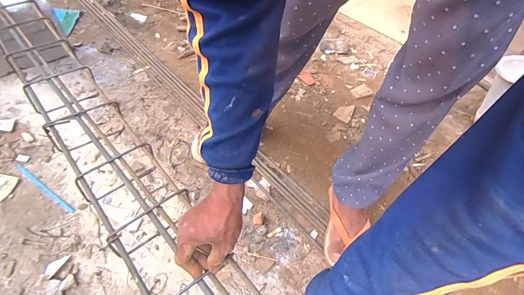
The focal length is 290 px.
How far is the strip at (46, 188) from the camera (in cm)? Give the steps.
Edges: (17, 164), (73, 212)
Physical size ≈ 18.4 cm
Size in the image = √((73 − 17)² + (212 − 164)²) = 74 px
Depth = focal length × physical size ÷ size in the image = 290 × 18.4 ÷ 74 = 72.1 cm
